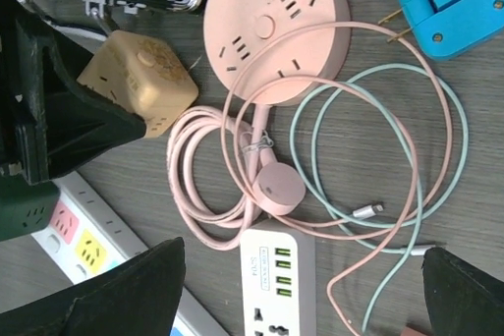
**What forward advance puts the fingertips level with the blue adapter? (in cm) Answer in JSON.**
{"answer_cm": 15.9}

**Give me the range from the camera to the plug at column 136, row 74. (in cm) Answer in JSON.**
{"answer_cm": 28.8}

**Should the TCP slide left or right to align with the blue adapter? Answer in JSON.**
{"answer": "right"}

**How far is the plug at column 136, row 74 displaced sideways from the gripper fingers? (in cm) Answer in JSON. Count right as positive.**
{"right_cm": -11.7}

